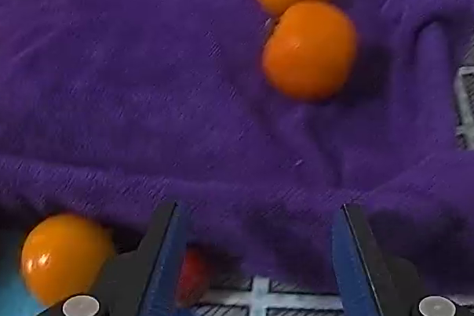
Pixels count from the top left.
### Which direction, right or left, gets the purple towel at [107, 88] over to the tangerine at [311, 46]? Answer in JSON.
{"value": "right"}

### Looking at the gripper camera image, is the tangerine narrower than 0.87 inches? Answer in JSON.
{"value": false}

